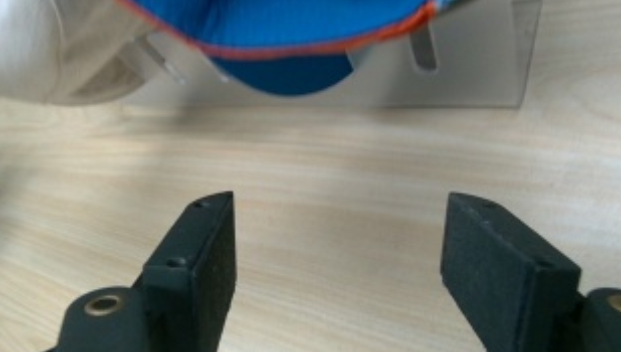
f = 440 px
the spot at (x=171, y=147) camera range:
293 millimetres
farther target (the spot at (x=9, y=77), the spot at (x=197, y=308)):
the spot at (x=9, y=77)
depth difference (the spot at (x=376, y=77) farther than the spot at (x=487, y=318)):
125 millimetres
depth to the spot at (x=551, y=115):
187 millimetres
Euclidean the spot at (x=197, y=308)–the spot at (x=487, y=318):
55 millimetres
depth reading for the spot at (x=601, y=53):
189 millimetres
